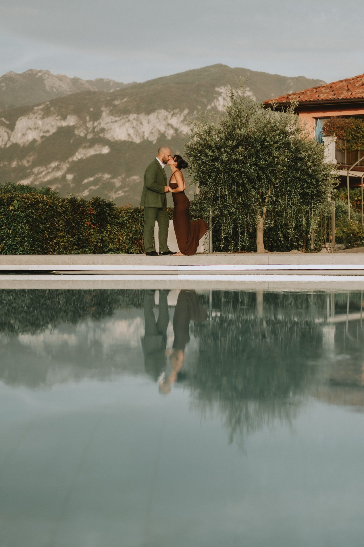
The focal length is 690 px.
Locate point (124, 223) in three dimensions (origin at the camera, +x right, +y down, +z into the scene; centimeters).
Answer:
(-165, -142, 1991)

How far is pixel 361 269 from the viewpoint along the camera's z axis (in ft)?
52.7

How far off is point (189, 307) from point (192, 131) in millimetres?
9800

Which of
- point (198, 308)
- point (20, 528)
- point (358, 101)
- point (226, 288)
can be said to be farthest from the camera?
point (358, 101)

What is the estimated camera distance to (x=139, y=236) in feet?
65.7

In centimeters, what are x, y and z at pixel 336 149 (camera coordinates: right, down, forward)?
(753, -605, 3395)

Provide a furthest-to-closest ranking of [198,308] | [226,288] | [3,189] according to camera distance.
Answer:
1. [3,189]
2. [226,288]
3. [198,308]

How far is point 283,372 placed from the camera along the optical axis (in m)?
5.16

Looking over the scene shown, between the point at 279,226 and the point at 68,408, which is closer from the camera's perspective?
the point at 68,408

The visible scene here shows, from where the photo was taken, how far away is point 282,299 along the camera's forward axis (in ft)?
32.7

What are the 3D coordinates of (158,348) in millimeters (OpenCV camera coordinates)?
(-215, 684, 6291)

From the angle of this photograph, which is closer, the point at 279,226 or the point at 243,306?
the point at 243,306

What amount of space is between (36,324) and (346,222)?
1568cm

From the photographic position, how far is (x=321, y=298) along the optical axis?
10.1 metres

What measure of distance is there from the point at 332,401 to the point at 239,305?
508 cm

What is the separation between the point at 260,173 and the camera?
17450 millimetres

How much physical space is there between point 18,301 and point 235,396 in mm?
6354

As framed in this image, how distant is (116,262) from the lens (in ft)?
55.4

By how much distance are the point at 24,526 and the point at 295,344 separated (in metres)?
4.25

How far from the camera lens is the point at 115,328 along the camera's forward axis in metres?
7.56

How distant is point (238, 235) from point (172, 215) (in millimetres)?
1945

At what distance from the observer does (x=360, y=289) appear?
37.4 feet

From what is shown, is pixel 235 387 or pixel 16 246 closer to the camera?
pixel 235 387
